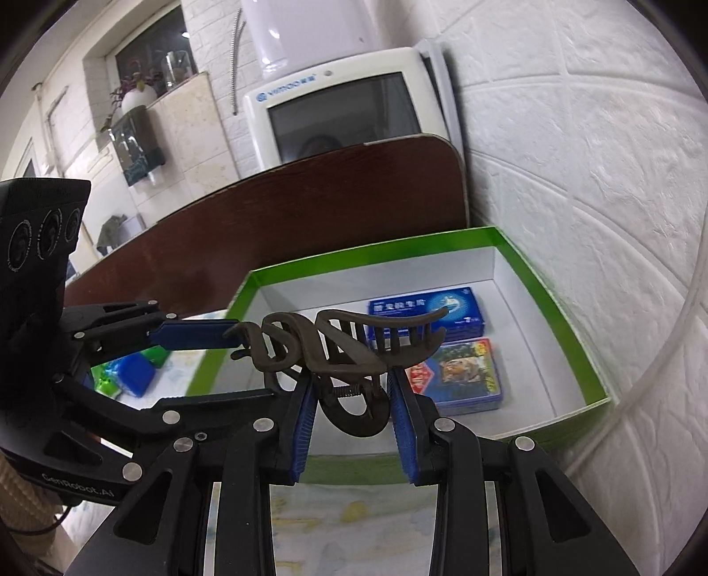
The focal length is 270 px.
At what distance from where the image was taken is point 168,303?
13.65 inches

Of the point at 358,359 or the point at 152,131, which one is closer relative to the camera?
the point at 358,359

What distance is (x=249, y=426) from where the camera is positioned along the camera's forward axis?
0.244 feet

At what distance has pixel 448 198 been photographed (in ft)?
0.81

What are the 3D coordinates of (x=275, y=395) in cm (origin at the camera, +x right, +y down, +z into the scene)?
(-3.1, 3.7, 10.3)

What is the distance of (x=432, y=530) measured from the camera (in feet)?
0.39

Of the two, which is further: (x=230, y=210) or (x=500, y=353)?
(x=230, y=210)

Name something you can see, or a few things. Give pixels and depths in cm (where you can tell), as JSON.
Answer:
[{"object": "box", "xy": [354, 257], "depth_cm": 28.0}, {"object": "red picture packet", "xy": [460, 377], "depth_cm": 18.4}, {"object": "blue packet", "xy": [424, 310]}]

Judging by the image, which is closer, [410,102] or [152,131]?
[410,102]

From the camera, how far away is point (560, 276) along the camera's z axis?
0.484ft

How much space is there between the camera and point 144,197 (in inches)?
28.59

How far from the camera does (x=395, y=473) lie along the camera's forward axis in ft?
0.43

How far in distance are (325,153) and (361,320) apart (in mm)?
190

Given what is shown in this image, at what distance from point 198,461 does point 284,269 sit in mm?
248

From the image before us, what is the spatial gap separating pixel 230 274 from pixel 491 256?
304mm

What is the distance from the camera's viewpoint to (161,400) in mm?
78

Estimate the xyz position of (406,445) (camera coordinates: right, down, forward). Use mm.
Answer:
(17, 45, 76)

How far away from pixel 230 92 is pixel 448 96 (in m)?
0.69
